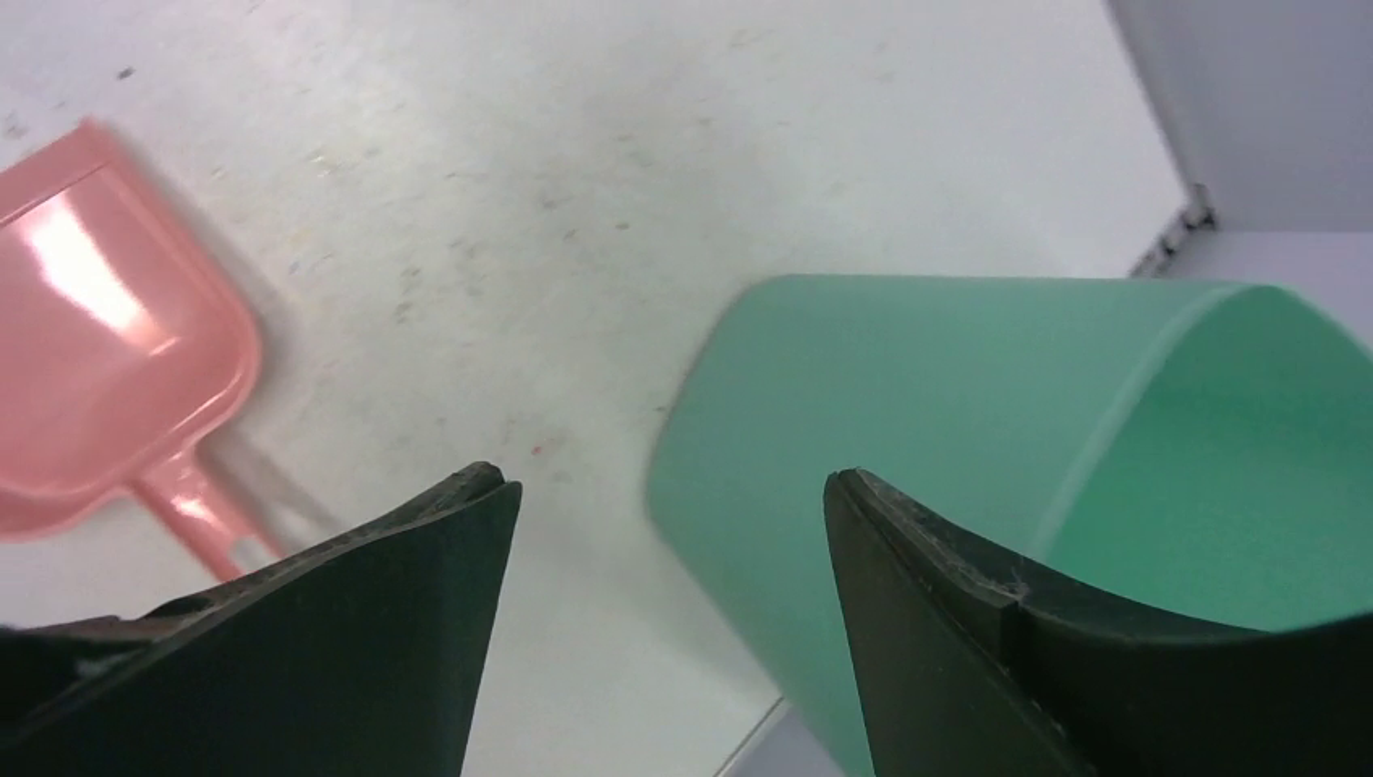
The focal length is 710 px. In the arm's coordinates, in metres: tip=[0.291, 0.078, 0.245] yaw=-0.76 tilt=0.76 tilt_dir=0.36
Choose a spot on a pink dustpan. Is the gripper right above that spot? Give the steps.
Pink dustpan: pixel (130, 348)
Spot straight below the gripper: (496, 333)
Gap right in the picture ≈ -0.158 m
Gap up in the picture ≈ 0.001 m
Picture right, in the arm's axes = (cos(yaw), sin(yaw)) = (cos(-0.76), sin(-0.76)) = (0.725, -0.689)
Picture up, in the arm's axes = (-sin(yaw), cos(yaw)) = (0.689, 0.725)
Move = gap right × picture right + gap up × picture up = -0.158 × (0.725, -0.689) + 0.001 × (0.689, 0.725) = (-0.114, 0.110) m
Target = tip + move = (0.291, 0.078) + (-0.114, 0.110) = (0.177, 0.188) m
Length of the move = √((-0.114)² + 0.110²) = 0.158 m
Lined up (within 0.02 m)? 0.158 ≥ 0.02, so no
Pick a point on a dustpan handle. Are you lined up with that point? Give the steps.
Dustpan handle: pixel (178, 492)
Spot straight below the gripper: (496, 333)
Gap right in the picture ≈ -0.141 m
Gap up in the picture ≈ -0.058 m
Picture right, in the arm's axes = (cos(yaw), sin(yaw)) = (cos(-0.76), sin(-0.76)) = (0.725, -0.689)
Picture up, in the arm's axes = (-sin(yaw), cos(yaw)) = (0.689, 0.725)
Move = gap right × picture right + gap up × picture up = -0.141 × (0.725, -0.689) + (-0.058) × (0.689, 0.725) = (-0.142, 0.055) m
Target = tip + move = (0.291, 0.078) + (-0.142, 0.055) = (0.149, 0.133) m
Length of the move = √((-0.142)² + 0.055²) = 0.152 m
Lined up (within 0.02 m)? 0.152 ≥ 0.02, so no
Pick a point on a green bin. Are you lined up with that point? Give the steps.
Green bin: pixel (1184, 424)
Spot straight below the gripper: (496, 333)
Gap right in the picture ≈ 0.289 m
Gap up in the picture ≈ -0.036 m
Picture right, in the arm's axes = (cos(yaw), sin(yaw)) = (cos(-0.76), sin(-0.76)) = (0.725, -0.689)
Picture up, in the arm's axes = (-sin(yaw), cos(yaw)) = (0.689, 0.725)
Move = gap right × picture right + gap up × picture up = 0.289 × (0.725, -0.689) + (-0.036) × (0.689, 0.725) = (0.185, -0.225) m
Target = tip + move = (0.291, 0.078) + (0.185, -0.225) = (0.476, -0.147) m
Length of the move = √(0.185² + (-0.225)²) = 0.291 m
Lined up (within 0.02 m)? 0.291 ≥ 0.02, so no
